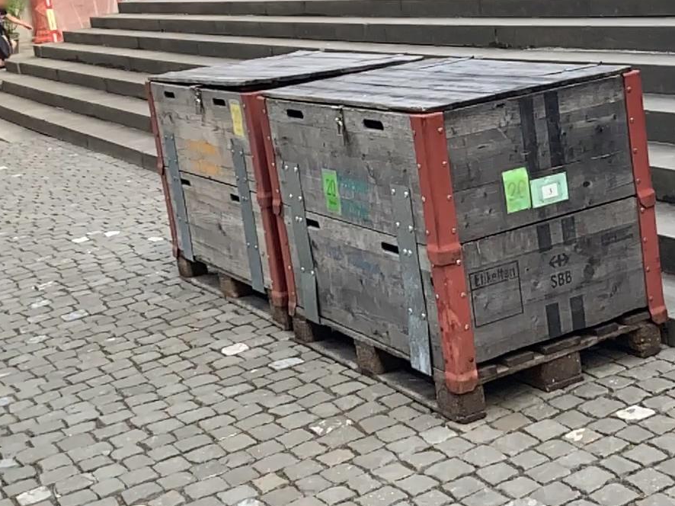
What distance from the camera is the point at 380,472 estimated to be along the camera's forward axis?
334 cm

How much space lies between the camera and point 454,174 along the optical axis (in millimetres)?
3456

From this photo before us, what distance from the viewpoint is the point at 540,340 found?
370 cm

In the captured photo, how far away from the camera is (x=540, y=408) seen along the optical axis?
3.57m

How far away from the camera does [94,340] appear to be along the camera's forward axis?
16.0ft

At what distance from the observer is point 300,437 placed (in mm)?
3652

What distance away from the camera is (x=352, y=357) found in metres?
4.26

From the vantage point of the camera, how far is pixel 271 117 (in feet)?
14.1

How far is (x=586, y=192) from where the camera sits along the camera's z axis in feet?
12.0
